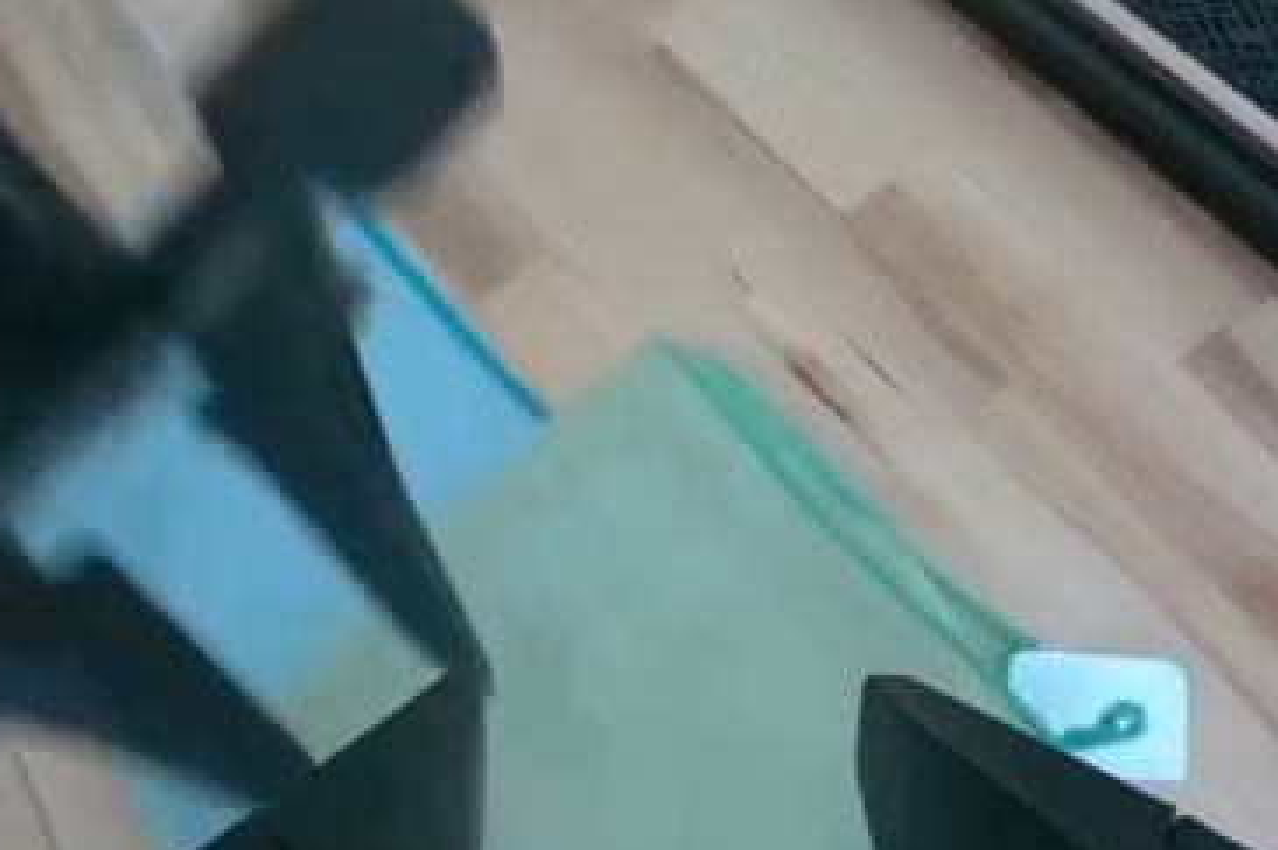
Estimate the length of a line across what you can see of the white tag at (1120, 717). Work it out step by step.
Physical size ≈ 4.3 cm
Edge pixels: (1034, 712), (1188, 722)
Size in the image = √((1188 − 1034)² + (722 − 712)²) = 154 px
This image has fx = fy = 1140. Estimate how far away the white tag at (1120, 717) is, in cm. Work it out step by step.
Distance = focal length × physical size / size in the image = 1140 × 4.3 / 154 = 31.8 cm
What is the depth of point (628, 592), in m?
0.376
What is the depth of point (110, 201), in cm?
48.6
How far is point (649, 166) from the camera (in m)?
0.442
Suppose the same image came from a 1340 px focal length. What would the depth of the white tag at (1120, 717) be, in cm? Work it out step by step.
Distance = focal length × physical size / size in the image = 1340 × 4.3 / 154 = 37.4 cm
